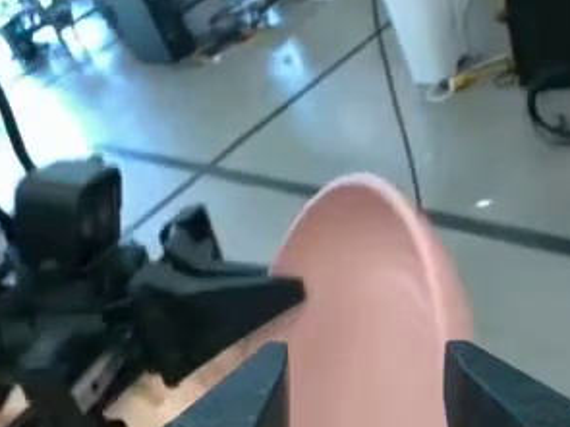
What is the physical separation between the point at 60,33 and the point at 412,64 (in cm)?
429.5

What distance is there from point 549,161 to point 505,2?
59.2cm

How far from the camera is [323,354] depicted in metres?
0.275

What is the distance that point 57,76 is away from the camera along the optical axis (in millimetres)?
6043

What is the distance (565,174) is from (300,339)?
1969 mm

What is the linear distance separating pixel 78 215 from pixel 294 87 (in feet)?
10.994

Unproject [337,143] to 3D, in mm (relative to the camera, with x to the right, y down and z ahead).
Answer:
(240, -311, 2852)

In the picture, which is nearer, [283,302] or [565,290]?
[283,302]

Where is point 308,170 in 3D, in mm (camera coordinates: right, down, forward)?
(106, -183, 2762)

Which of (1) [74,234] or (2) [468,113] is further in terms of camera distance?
(2) [468,113]

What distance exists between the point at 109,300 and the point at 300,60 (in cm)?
374.5

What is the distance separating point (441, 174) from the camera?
7.583ft

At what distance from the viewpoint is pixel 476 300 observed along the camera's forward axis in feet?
5.721

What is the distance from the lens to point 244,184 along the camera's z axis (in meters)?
2.902

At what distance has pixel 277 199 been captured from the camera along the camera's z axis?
8.778ft

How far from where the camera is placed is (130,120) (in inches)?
170.20

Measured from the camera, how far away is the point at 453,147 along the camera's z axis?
2.436 metres

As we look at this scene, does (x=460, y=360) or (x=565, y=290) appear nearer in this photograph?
(x=460, y=360)

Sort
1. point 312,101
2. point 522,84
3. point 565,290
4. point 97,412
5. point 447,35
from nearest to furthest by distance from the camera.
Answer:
point 97,412
point 565,290
point 522,84
point 447,35
point 312,101

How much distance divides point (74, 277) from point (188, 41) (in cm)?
498.4

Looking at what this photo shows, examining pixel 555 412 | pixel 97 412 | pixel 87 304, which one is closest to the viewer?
pixel 555 412

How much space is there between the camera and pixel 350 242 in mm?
264

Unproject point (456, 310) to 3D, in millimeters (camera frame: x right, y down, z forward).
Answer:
(45, 25, 160)
